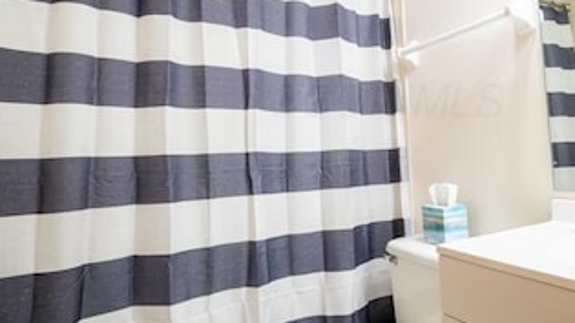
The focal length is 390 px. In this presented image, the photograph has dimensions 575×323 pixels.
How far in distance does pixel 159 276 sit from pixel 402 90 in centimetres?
110

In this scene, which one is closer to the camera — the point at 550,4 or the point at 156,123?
the point at 550,4

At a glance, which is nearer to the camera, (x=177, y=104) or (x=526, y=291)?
(x=526, y=291)

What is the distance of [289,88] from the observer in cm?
151

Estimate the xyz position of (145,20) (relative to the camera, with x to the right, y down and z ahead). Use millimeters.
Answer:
(-431, -464, 1350)

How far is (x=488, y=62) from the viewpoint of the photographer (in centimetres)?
118

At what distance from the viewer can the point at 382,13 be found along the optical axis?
1.64 m

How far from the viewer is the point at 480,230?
128 centimetres

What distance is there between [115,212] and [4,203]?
0.24 meters

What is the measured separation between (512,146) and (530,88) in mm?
198

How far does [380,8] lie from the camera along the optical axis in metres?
1.64

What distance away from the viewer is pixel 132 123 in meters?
1.35

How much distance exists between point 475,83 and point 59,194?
1283 mm

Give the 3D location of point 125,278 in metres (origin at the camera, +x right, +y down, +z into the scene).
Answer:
(-0.43, 0.31, 1.35)

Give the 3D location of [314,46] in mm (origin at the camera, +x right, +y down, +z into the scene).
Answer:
(123, -475, 1565)

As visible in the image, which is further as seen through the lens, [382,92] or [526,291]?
[382,92]

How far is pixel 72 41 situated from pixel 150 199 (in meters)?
0.51

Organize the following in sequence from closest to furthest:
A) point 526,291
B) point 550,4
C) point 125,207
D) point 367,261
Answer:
point 526,291 → point 550,4 → point 125,207 → point 367,261

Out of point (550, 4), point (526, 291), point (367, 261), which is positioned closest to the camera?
point (526, 291)

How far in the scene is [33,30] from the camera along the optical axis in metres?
1.23

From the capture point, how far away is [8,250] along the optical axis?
1.23m

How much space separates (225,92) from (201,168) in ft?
0.87

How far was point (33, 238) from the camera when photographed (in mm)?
1249
